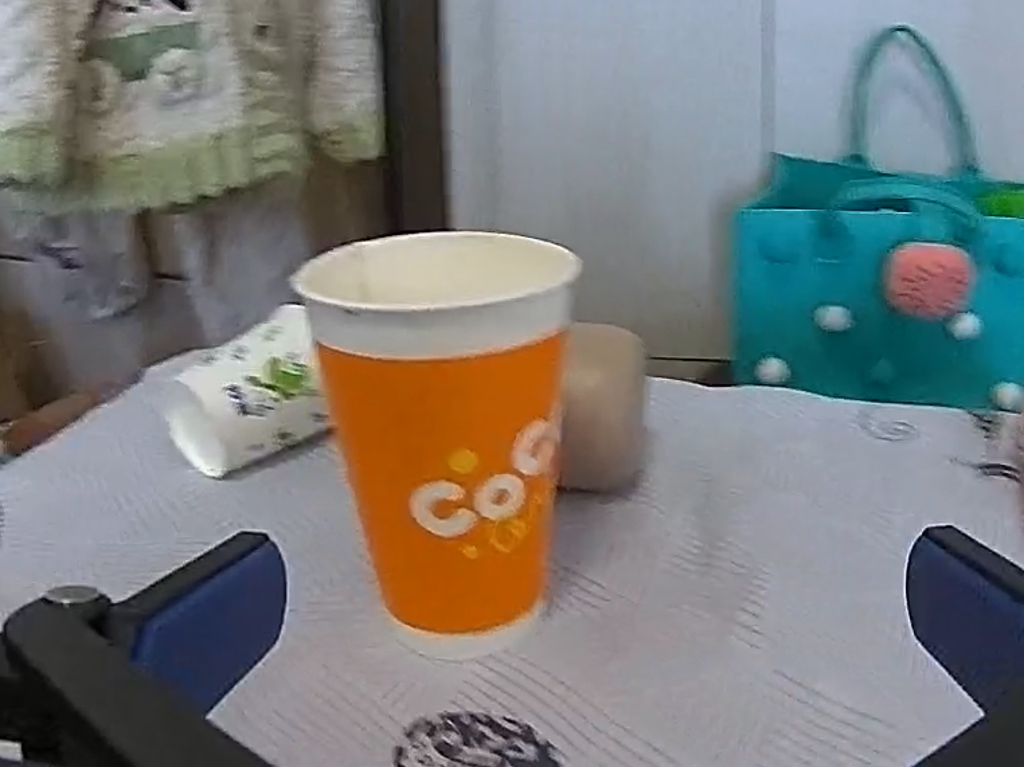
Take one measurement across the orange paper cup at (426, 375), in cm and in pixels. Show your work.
Real size: about 14.0 cm
Edge pixels: (400, 629), (441, 233)
Apparent size = sqrt((441 - 400)^2 + (629 - 233)^2) = 398 px
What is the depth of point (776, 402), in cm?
54.4
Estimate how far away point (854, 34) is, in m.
0.990
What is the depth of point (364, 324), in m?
0.284
